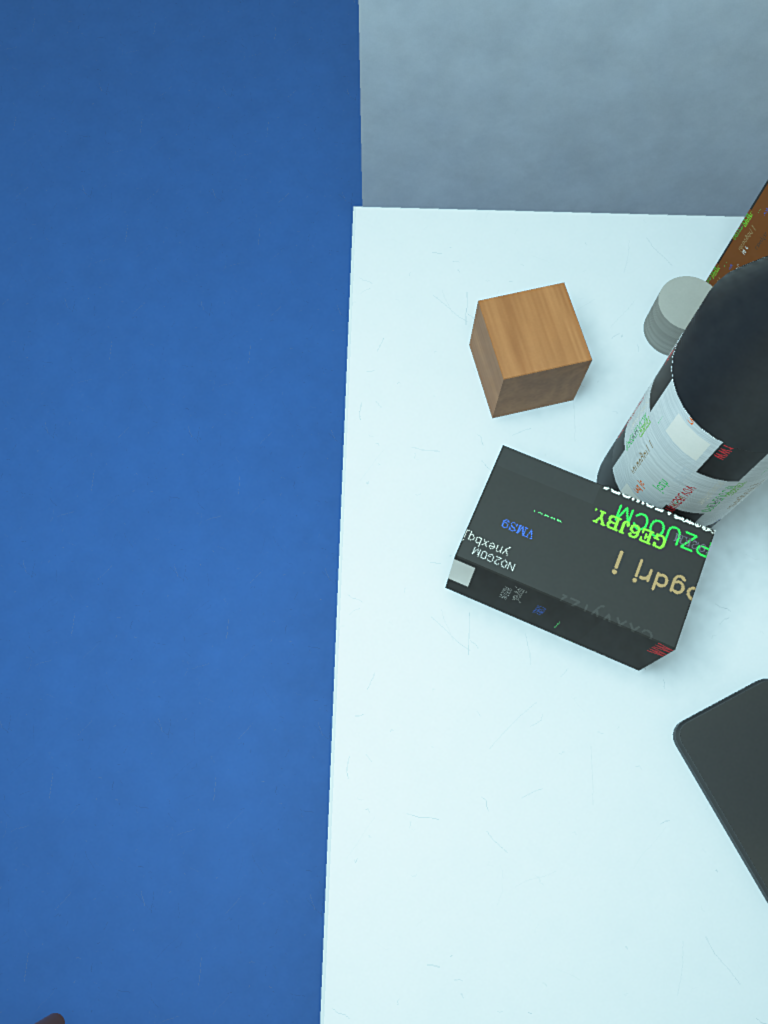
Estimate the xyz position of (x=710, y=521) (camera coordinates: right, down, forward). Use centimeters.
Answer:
(18.0, 0.5, 50.1)

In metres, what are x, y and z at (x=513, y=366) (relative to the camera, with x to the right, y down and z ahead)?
(0.075, -0.084, 0.525)

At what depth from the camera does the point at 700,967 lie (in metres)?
0.472

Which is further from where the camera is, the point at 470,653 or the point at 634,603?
the point at 470,653

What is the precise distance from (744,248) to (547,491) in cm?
21.2

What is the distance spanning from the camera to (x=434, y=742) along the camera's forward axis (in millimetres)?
508

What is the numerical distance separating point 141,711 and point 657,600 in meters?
0.967

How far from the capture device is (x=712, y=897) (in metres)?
0.483

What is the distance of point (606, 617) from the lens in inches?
18.22

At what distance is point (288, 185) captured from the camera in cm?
156.5

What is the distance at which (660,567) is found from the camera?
0.472 m

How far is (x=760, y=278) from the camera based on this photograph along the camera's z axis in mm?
356

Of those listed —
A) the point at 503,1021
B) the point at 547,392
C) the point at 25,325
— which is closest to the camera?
the point at 503,1021

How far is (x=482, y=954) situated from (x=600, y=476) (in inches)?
10.84

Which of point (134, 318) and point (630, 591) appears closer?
point (630, 591)

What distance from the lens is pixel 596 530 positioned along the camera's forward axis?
0.478m

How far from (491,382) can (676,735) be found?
0.230 meters
